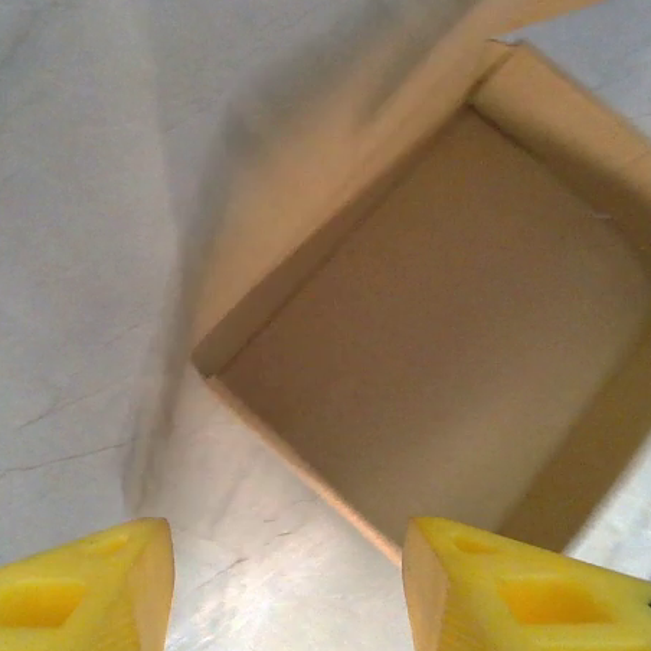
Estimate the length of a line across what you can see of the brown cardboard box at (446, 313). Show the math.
Physical size ~ 21.0 cm
Endpoints: (294, 466), (632, 128)
Apparent size = sqrt((632 - 294)**2 + (466 - 128)**2) = 478 px
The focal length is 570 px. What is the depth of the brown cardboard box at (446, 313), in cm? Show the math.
Distance from the camera = focal length * physical size / apparent size = 570 * 21.0 / 478 = 25.0 cm
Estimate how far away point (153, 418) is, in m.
0.24
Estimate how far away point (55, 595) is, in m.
0.07
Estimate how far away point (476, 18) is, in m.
0.29
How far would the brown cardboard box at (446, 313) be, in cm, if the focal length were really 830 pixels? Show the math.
Distance from the camera = focal length * physical size / apparent size = 830 * 21.0 / 478 = 36.5 cm
